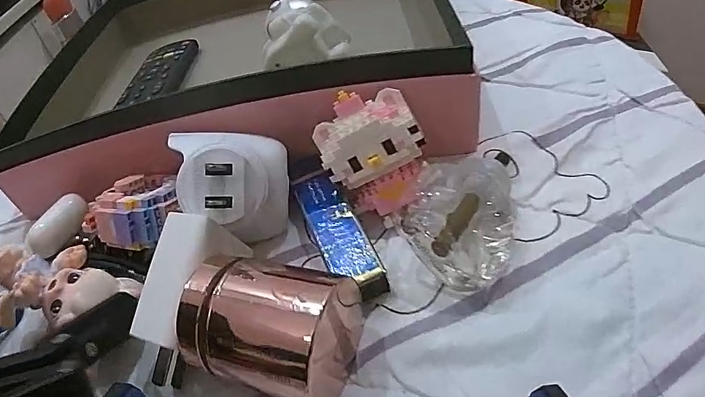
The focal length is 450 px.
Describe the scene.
Assorted small items are gathered on a white cloth with greyish-purple stripes, including white plugs, a shiny rose-gold cylinder, a doll and a cat-shaped brick figure. Behind them is a pink-sided box with a dark rim, holding a remote control and a white figurine.

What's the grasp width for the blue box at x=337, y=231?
2.0 centimetres.

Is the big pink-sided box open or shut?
Open

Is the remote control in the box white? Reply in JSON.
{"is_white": false, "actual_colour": "black"}

